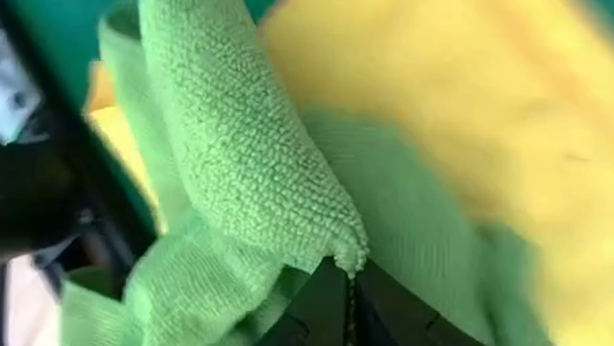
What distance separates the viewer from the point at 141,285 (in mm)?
129

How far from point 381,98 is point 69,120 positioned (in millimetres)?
163

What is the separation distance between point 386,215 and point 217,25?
0.242 feet

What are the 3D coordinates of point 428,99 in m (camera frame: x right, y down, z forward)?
(0.043, -0.026, 0.158)

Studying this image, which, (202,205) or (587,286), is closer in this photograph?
(202,205)

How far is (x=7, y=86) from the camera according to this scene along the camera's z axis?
0.758ft

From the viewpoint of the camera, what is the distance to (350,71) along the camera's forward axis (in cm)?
16.4

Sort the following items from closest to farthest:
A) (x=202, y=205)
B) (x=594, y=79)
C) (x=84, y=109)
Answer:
(x=202, y=205) < (x=594, y=79) < (x=84, y=109)

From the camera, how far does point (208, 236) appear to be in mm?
127

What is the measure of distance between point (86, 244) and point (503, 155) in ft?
0.66

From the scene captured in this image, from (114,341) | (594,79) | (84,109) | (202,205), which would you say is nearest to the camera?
(202,205)

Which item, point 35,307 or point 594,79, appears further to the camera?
point 35,307

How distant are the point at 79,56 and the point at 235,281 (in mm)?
172

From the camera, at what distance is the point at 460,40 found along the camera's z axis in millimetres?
154

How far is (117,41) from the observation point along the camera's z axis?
0.15 metres

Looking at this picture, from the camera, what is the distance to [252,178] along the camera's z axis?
11.0cm

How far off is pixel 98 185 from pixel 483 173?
177 mm

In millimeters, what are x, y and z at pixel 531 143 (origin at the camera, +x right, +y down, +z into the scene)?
(75, -10, 148)

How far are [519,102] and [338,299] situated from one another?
0.11 m

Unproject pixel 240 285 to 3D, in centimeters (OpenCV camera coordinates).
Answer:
(-1.9, 3.1, 12.0)

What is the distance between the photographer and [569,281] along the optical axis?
0.485ft

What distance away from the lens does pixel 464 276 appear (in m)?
0.14
